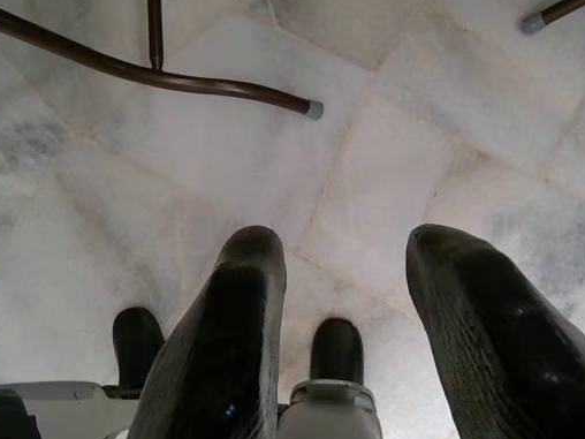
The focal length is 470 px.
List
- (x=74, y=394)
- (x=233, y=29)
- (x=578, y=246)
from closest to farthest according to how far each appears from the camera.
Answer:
(x=74, y=394) < (x=578, y=246) < (x=233, y=29)

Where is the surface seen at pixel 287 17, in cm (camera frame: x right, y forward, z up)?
(-0.9, 71.9, 31.4)

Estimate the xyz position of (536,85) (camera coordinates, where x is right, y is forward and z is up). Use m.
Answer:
(0.350, 0.658, 0.192)

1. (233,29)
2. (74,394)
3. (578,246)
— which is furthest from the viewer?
(233,29)

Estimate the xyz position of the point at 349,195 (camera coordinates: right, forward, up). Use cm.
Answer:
(8.2, 67.2, 3.4)

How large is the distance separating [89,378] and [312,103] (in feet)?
1.701

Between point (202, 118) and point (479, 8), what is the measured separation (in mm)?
451

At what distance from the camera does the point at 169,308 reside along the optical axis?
683 mm

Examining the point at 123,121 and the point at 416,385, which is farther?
the point at 123,121

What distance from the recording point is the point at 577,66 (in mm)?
654

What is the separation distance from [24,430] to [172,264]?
35.4 cm

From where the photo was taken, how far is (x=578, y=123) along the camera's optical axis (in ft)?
2.109

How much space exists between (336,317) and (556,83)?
1.504 ft

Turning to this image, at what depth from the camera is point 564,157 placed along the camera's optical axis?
639 millimetres

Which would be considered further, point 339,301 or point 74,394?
point 339,301

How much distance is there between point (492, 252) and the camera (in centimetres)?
7.7

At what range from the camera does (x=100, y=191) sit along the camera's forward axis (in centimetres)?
71.8

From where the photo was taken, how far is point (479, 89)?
66.9cm

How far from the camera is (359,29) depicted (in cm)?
70.4

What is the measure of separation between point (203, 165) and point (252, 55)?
0.188 m

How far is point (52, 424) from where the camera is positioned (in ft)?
1.265

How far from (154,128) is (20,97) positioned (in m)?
0.244
